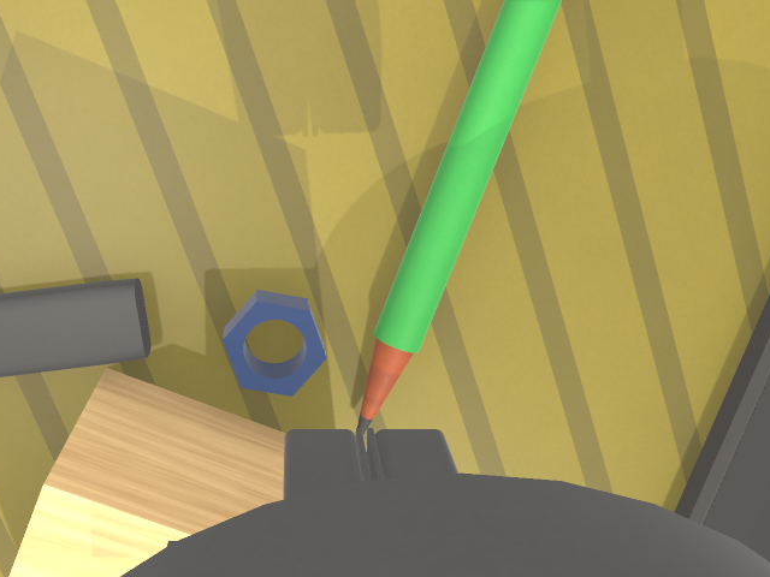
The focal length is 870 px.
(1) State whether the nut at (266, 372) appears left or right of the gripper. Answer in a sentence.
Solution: Aligning the TCP with the nut at (266, 372) requires a shift to the left.
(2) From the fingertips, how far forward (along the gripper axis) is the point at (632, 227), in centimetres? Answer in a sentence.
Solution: The along-axis distance from the fingertips to the point at (632, 227) works out to 4.3 cm.
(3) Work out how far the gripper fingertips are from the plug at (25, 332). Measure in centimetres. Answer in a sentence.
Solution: The separation between the fingertips and the plug at (25, 332) measures 6.4 cm.
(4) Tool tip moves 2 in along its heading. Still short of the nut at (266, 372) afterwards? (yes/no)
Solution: no
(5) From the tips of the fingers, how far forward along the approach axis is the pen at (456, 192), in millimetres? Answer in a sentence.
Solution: The pen at (456, 192) lies ahead of the gripper tips, along the gripper axis, by 34 mm.
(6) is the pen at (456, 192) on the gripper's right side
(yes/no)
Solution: yes
